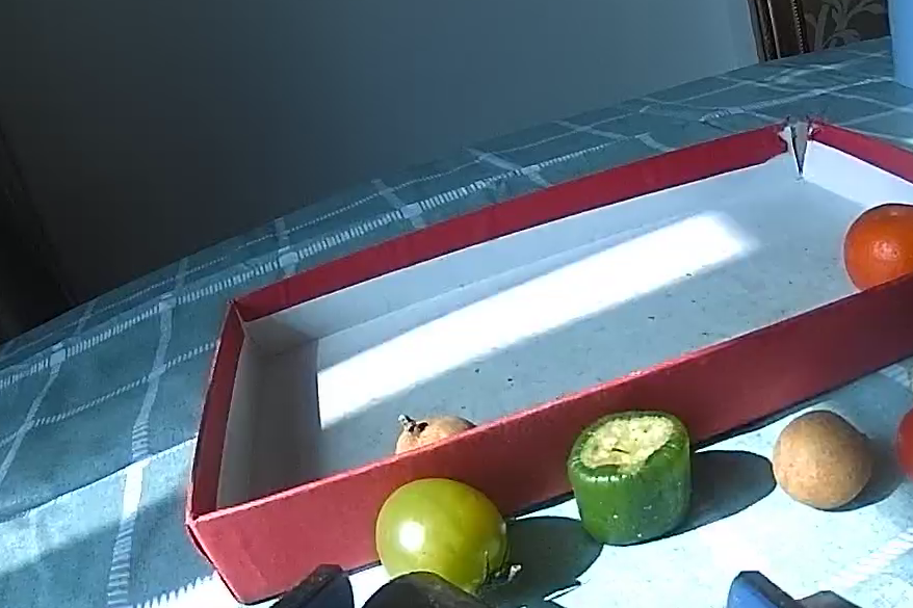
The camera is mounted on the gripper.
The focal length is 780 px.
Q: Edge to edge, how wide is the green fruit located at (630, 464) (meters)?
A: 0.031 m
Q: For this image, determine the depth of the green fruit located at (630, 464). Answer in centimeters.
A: Its depth is about 19.3 cm.
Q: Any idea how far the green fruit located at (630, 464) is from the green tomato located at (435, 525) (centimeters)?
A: Around 5.1 cm.
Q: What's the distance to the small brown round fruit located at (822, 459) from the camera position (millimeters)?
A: Looks like 189 mm.
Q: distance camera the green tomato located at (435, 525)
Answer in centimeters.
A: It's roughly 18.4 cm from the lens.
